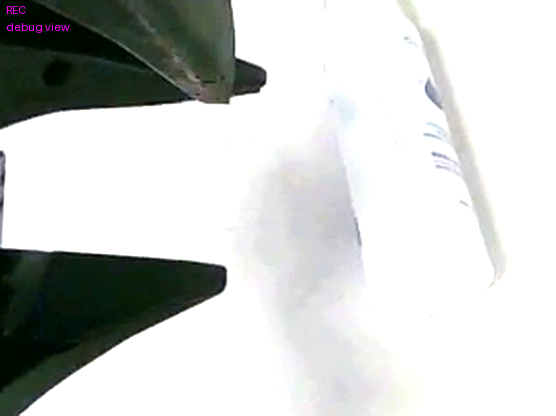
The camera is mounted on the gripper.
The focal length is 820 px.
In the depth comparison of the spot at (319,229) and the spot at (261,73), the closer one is the spot at (261,73).
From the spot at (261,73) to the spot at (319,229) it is 4.7 in.
